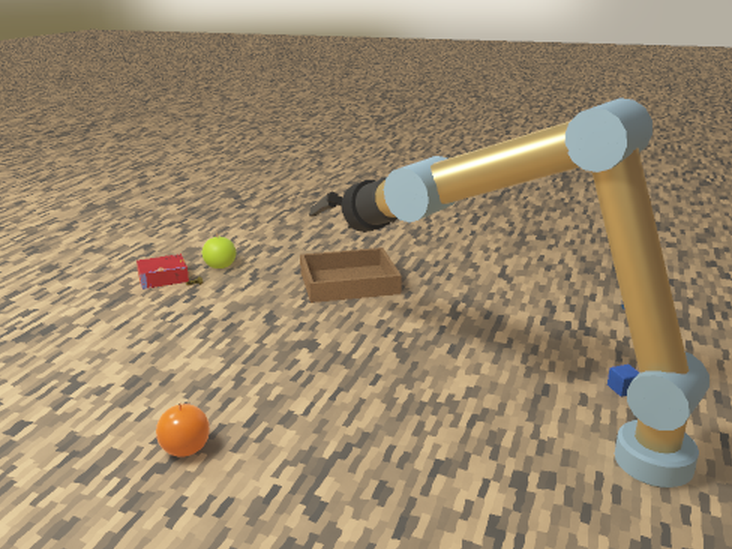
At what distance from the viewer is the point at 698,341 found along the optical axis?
1065 millimetres

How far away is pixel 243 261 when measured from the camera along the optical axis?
1.34 meters

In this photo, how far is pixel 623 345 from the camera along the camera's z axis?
3.450 feet

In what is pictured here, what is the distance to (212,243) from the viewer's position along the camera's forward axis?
1.28 m

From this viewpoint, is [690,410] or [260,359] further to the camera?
[260,359]

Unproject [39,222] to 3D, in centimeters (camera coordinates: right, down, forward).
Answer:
(-74.2, -11.8, 154.1)

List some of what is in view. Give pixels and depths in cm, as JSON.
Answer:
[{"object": "tray", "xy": [348, 269], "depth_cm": 130.0}, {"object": "cube", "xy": [621, 378], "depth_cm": 92.0}, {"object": "box", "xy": [162, 270], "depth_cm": 122.5}]

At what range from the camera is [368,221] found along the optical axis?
90.0cm

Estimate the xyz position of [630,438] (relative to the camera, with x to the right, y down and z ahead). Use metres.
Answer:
(0.299, 0.185, 0.793)

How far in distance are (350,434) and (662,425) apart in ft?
1.16

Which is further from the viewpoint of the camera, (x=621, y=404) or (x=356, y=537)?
(x=621, y=404)

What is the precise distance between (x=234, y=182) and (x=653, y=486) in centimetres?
133.8

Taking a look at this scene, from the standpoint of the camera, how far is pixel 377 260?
1.31 m

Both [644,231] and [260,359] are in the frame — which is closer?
[644,231]

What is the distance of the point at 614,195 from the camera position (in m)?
0.71

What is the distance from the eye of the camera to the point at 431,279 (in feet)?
4.15

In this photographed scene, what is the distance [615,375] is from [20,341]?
0.88 meters

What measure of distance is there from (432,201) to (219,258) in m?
0.61
